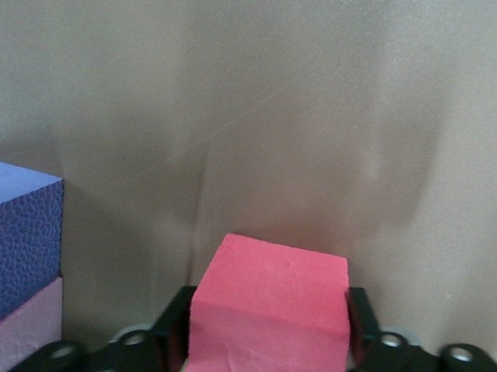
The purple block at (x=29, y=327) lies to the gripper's left.
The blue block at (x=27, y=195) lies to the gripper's left.
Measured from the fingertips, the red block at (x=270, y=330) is 4 centimetres away.
